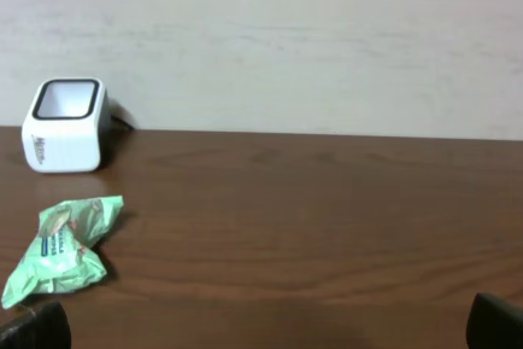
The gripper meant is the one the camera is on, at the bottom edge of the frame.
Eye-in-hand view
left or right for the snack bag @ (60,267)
Left.
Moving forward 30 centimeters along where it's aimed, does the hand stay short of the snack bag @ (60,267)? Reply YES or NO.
NO.
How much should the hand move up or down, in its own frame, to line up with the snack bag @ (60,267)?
Down 10.7 centimeters.
